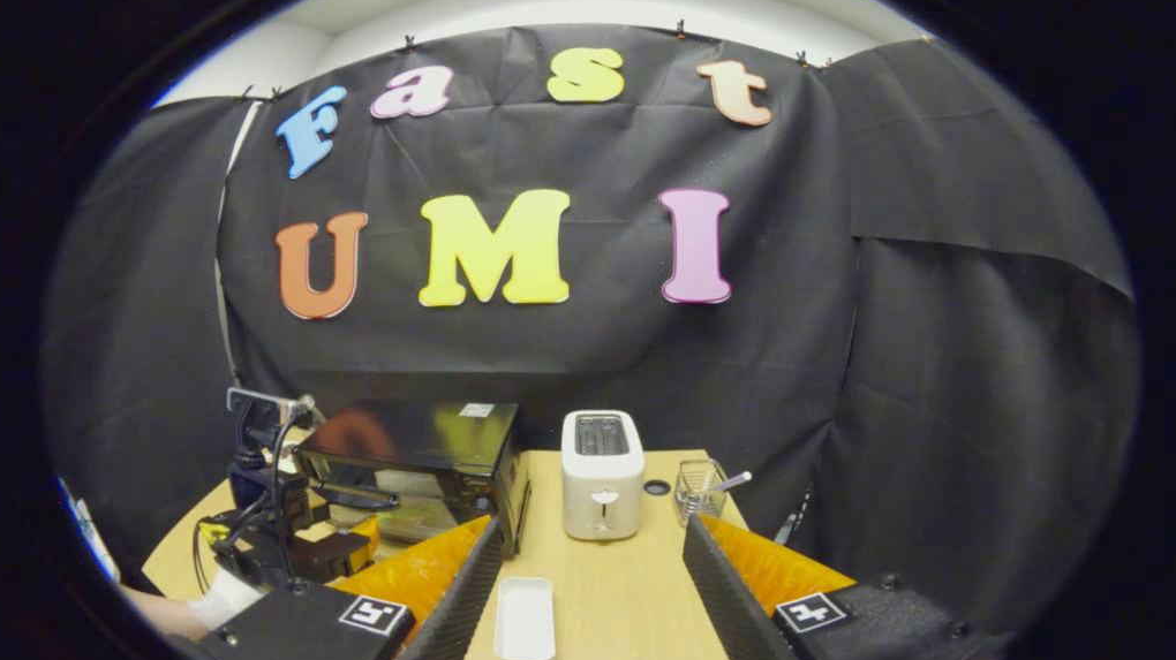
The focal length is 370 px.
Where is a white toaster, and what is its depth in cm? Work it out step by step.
Pixel: (602, 453)
Edge pixels: (563, 475), (642, 475)
Size in the image = 642 - 563 = 79 px
Actual size ~ 11.4 cm
Depth = focal length * actual size / size in the image = 370 * 11.4 / 79 = 53.4 cm
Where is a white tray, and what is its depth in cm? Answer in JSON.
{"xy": [525, 593], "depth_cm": 42.3}
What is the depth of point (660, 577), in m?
0.457
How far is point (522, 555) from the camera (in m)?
0.506
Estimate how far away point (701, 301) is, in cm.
77.3
